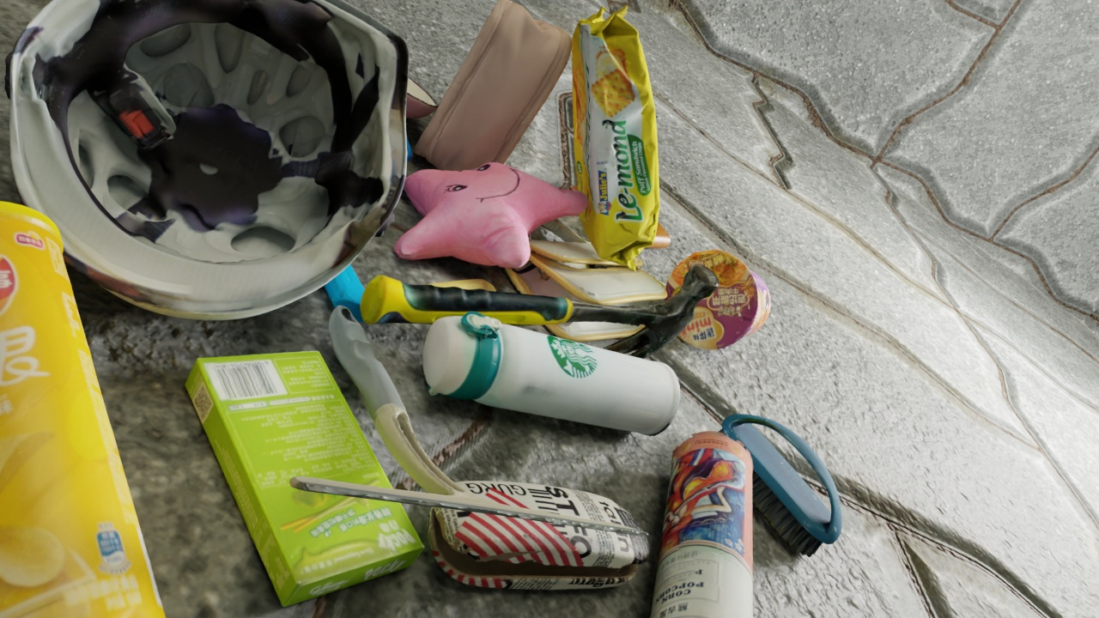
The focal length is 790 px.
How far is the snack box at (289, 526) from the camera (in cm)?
46.6
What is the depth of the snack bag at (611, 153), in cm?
80.4
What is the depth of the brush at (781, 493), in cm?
72.5
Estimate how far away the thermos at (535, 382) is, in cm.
63.7
